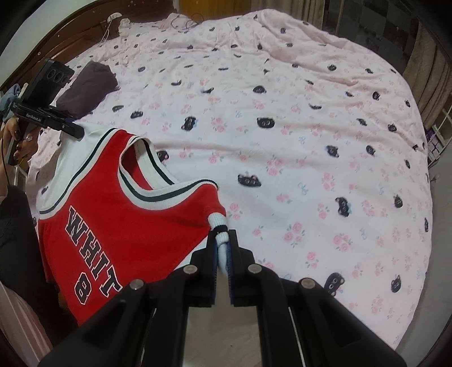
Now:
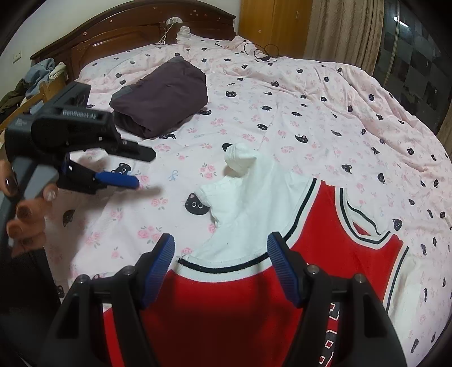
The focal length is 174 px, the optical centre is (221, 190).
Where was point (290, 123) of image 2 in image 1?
[175, 75]
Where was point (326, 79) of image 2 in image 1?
[237, 28]
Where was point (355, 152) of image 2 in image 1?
[233, 77]
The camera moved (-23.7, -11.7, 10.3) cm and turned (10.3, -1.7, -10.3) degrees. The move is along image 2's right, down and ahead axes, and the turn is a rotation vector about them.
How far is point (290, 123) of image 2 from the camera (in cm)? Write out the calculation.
In image 1: (175, 75)
Lens distortion: too large to triangulate
Depth by eye ≈ 37.6 cm
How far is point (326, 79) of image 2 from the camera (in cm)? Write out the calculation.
In image 1: (237, 28)
Lens distortion: too large to triangulate
Depth by eye ≈ 52.1 cm
